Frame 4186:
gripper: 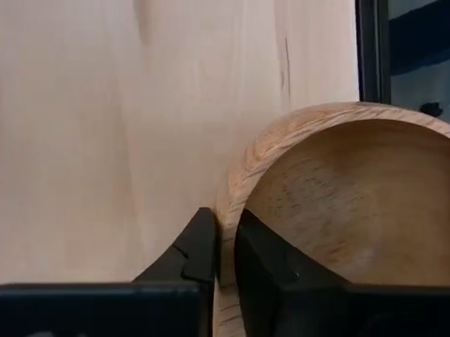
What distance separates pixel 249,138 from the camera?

Roughly 163 mm.

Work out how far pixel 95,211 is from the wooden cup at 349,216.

~117 mm

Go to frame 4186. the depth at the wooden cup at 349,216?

The wooden cup at 349,216 sits about 136 mm away.

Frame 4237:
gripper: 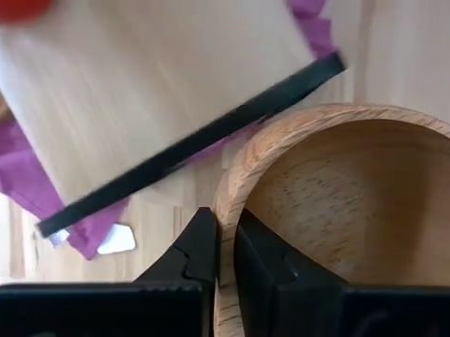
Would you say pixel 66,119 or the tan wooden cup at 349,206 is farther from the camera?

Probably pixel 66,119.

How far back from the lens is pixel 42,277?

Maybe 361 mm.

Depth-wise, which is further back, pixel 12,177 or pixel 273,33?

Pixel 12,177.

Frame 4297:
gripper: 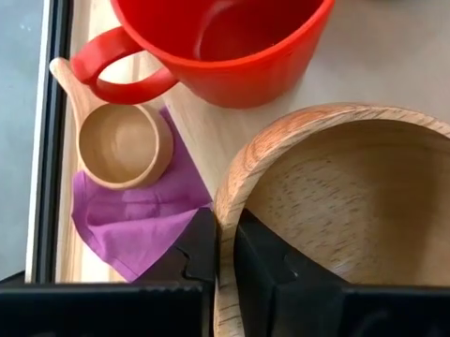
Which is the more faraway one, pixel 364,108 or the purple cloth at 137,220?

The purple cloth at 137,220 is further.

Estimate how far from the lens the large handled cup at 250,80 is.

Somewhere near 125 mm.

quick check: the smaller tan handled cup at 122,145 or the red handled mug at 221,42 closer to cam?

The red handled mug.

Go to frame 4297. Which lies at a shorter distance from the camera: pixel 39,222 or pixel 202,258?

The nearer one is pixel 202,258.

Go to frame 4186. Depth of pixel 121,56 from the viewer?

139 mm from the camera.

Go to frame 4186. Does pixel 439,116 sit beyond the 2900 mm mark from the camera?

No.

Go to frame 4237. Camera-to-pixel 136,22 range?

Its depth is about 180 mm.

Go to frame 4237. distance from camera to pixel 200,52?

Its depth is about 176 mm.

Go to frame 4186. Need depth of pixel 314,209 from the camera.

Its depth is about 133 mm.

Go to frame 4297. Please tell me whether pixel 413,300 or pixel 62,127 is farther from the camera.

Pixel 62,127 is the farther one.

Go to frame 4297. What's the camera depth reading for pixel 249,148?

It's 105 mm away.

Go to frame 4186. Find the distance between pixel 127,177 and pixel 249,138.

~66 mm

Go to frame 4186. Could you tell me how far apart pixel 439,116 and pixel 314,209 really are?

That's roughly 1427 mm.

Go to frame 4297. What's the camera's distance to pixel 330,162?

It's roughly 129 mm from the lens.

